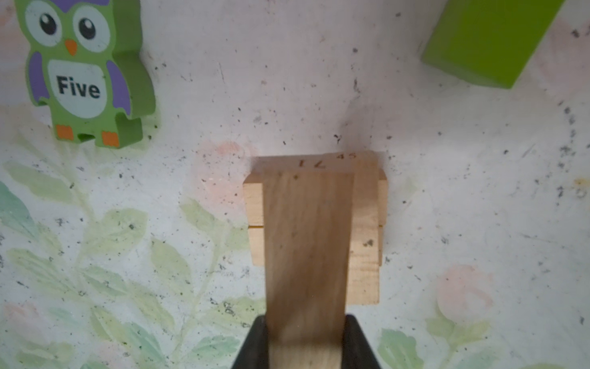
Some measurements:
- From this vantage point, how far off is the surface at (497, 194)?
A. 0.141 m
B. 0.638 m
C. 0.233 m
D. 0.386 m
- A
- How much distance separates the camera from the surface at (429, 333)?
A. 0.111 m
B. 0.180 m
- B
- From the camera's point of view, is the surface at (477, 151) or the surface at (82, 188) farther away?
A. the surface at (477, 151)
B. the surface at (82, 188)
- B
